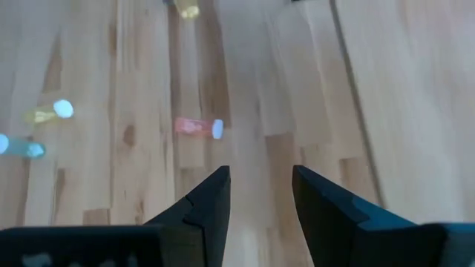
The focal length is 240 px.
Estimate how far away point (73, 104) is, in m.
0.373
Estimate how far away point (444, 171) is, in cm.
30.4
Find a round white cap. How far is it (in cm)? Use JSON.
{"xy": [61, 106], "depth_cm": 35.4}
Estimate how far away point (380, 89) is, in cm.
33.5
